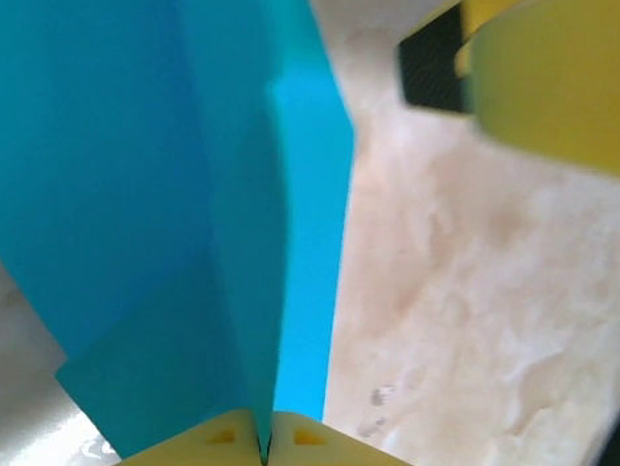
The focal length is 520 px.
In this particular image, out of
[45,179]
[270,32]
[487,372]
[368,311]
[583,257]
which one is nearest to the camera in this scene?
[45,179]

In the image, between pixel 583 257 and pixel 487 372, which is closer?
pixel 487 372

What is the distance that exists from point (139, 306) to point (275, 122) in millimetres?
56

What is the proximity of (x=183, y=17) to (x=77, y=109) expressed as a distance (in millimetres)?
33

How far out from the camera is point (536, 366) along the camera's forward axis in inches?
9.06

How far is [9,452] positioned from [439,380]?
0.455 feet

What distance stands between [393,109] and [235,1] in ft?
0.20

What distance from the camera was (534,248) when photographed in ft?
0.72

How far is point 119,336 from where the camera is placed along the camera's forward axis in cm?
11.0

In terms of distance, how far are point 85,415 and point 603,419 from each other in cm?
27.1

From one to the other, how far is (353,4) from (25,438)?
0.446ft

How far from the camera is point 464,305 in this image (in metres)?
0.19

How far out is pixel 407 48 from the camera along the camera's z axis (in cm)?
11.2

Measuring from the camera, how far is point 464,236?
19.0 centimetres

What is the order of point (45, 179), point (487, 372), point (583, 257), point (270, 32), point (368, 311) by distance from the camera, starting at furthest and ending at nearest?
point (583, 257)
point (487, 372)
point (368, 311)
point (270, 32)
point (45, 179)

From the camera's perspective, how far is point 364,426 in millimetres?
164

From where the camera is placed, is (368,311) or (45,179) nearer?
(45,179)

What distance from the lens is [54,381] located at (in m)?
0.10

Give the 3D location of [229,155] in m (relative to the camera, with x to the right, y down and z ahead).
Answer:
(-0.020, -0.019, 0.126)

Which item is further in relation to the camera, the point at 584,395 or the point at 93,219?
the point at 584,395

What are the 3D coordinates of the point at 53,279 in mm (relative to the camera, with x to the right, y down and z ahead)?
(-52, 9, 101)

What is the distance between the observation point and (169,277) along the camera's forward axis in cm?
11.7

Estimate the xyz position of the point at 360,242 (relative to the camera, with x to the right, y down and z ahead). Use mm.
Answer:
(15, 3, 157)
